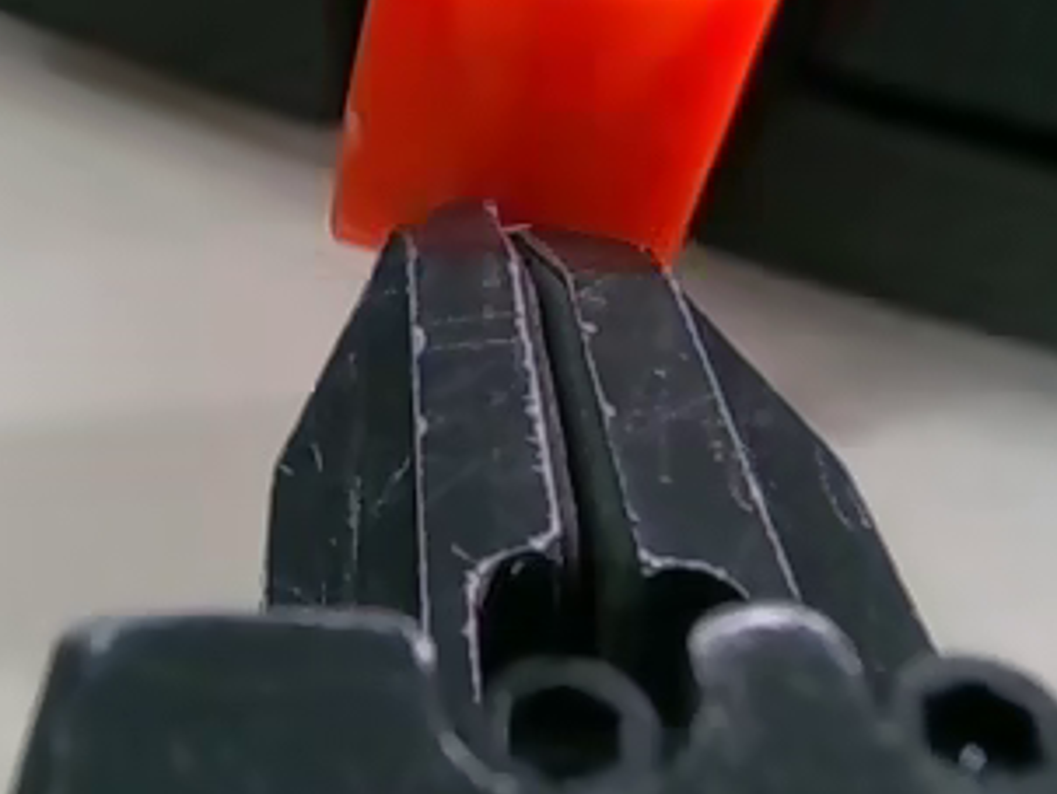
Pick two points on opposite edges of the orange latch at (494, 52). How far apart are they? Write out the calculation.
Real size ≈ 2.9 cm
Edge pixels: (366, 17), (734, 117)
Size in pixels = sqrt((734 - 366)^2 + (117 - 17)^2) = 381 px
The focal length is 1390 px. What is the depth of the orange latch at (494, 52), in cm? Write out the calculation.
Depth = focal length * real size / size in pixels = 1390 * 2.9 / 381 = 10.6 cm
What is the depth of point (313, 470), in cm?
6.9
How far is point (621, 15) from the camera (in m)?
0.097
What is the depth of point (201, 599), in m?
0.110
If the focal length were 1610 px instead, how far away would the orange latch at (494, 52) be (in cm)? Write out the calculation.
Depth = focal length * real size / size in pixels = 1610 * 2.9 / 381 = 12.3 cm
